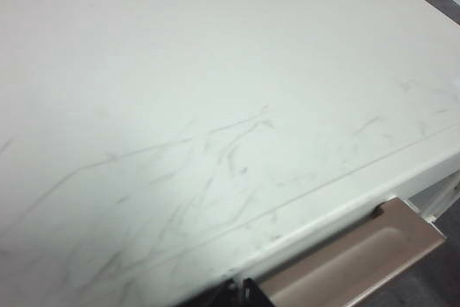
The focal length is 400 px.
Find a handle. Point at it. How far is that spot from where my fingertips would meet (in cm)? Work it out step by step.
Where the fingertips would meet: at (240, 276), depth ~ 13.3 cm
Handle: at (352, 266), depth ~ 14.6 cm
Ahead = object depth - fingertip depth = 14.6 - 13.3 = 1.3 cm
Right of the fingertips ~ 4.1 cm
Down from the fingertips ~ -0.1 cm
Straight-line distance = sqrt(ahead**2 + right**2 + down**2) = sqrt(1.3**2 + 4.1**2 + (-0.1)**2) = 4.3 cm
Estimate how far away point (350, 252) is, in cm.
15.0
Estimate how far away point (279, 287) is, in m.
0.135
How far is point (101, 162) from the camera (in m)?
0.141
